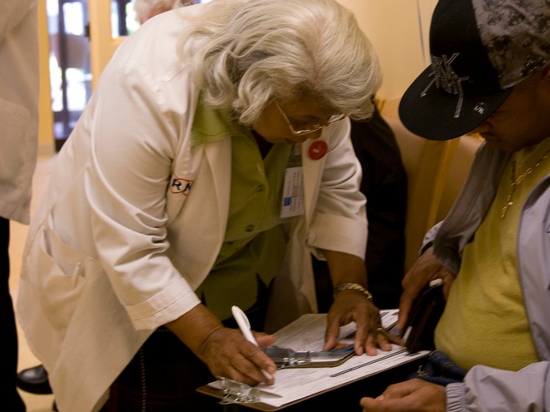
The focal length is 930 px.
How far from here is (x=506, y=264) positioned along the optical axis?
150cm

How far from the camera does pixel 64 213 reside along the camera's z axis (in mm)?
1832

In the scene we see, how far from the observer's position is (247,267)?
1928mm

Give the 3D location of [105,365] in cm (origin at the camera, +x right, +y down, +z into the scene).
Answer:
(-33, 31, 181)

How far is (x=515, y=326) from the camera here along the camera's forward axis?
146 cm

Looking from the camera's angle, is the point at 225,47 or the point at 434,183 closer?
the point at 225,47

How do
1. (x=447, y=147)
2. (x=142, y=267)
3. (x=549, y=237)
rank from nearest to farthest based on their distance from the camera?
(x=549, y=237)
(x=142, y=267)
(x=447, y=147)

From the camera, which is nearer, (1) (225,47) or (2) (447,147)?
(1) (225,47)

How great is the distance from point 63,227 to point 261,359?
0.50 metres

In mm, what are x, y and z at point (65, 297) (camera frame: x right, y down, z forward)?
(-416, 182, 1853)

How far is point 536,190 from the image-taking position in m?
1.45

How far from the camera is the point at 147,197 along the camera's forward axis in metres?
1.67

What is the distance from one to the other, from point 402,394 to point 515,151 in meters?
0.47

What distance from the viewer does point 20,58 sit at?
8.80ft

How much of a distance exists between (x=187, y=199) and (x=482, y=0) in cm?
65

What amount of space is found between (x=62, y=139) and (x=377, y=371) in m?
6.74

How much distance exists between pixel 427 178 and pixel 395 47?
0.83 metres

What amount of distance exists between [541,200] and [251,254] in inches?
27.3

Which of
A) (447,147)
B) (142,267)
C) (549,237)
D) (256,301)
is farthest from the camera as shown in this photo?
(447,147)

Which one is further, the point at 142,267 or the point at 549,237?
the point at 142,267

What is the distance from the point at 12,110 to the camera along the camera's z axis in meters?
2.66

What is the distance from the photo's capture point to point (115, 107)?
5.49 ft

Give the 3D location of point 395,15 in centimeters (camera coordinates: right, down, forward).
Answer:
(41, -64, 311)
